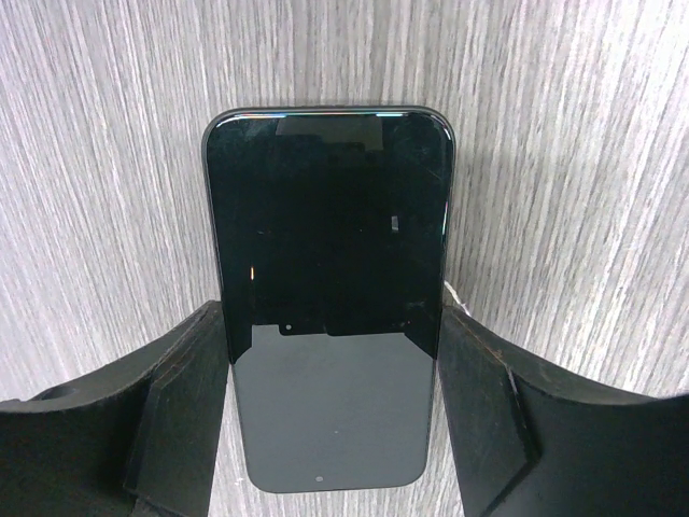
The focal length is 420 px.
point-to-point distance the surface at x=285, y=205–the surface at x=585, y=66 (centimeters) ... 8.7
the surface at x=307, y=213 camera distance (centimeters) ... 12.3
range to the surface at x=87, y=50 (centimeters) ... 15.2
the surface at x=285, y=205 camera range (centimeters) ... 12.2
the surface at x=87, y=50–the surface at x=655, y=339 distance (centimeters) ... 21.7
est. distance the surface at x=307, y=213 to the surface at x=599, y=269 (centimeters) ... 9.0
